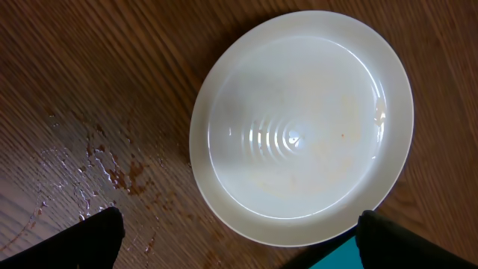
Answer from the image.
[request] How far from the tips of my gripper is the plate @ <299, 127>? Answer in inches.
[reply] Around 5.4 inches.
